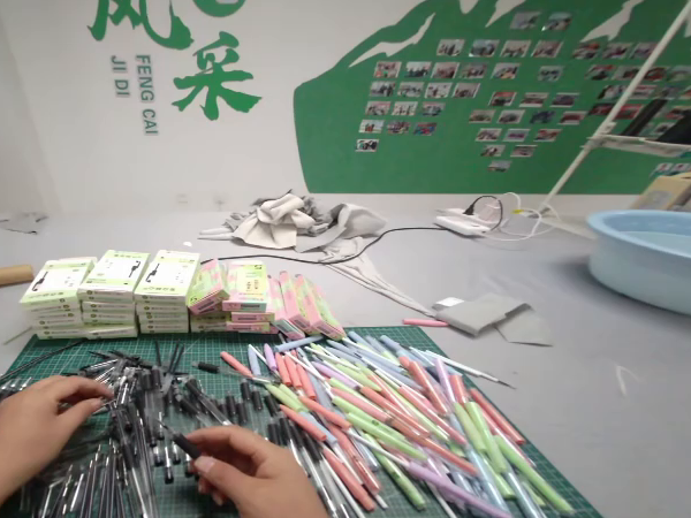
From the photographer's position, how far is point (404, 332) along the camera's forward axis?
62.4cm

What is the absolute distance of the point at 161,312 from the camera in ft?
1.52

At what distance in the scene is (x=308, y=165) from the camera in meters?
3.24

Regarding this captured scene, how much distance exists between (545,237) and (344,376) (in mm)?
964

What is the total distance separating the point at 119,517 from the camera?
24.0cm

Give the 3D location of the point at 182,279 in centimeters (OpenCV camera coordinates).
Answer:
(-23.6, 3.8, 48.9)

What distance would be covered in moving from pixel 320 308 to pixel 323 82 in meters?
2.77

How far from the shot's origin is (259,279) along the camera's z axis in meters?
0.55

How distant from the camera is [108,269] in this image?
0.47 m

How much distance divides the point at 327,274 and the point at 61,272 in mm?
511

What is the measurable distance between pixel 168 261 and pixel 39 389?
33.3 cm

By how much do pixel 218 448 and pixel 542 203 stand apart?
1413 millimetres

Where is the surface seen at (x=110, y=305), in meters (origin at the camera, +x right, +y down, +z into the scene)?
(-0.320, 0.083, 0.425)

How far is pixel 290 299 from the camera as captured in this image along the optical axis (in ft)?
1.89

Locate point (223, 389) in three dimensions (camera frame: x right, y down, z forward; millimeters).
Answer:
(-144, 214, 408)

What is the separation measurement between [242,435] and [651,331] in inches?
29.82

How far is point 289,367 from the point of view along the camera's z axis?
46.5cm

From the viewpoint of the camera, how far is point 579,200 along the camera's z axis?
1.53 m
